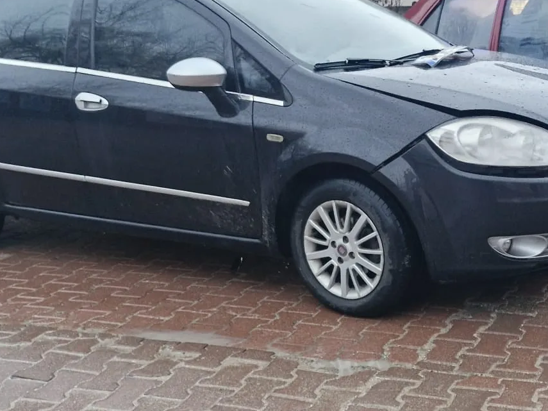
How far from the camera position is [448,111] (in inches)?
184

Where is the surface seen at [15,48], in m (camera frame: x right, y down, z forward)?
(-1.58, -0.97, 6.30)

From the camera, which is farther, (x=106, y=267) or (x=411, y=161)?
(x=106, y=267)

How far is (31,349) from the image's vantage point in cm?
504

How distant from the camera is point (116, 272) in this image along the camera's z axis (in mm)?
6269

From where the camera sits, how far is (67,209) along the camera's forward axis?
6125 mm

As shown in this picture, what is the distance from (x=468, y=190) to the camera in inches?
178

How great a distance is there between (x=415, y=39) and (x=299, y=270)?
166 cm

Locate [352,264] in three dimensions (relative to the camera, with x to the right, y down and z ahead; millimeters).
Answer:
(403, 303, 4948)

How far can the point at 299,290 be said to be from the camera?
5.58 metres

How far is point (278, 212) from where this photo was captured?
5.18 metres

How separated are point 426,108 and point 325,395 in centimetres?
151

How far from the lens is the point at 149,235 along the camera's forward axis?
5814mm

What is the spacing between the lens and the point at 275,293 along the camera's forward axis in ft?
18.2

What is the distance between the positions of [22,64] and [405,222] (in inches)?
109

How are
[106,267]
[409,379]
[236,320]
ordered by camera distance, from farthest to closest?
1. [106,267]
2. [236,320]
3. [409,379]

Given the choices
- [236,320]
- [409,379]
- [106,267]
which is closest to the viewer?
[409,379]

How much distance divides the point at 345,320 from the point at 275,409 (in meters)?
1.03

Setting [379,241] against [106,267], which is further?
[106,267]

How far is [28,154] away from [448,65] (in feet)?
8.62

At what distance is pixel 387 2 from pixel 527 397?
16400mm

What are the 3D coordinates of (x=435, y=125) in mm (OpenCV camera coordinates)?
(781, -389, 4633)
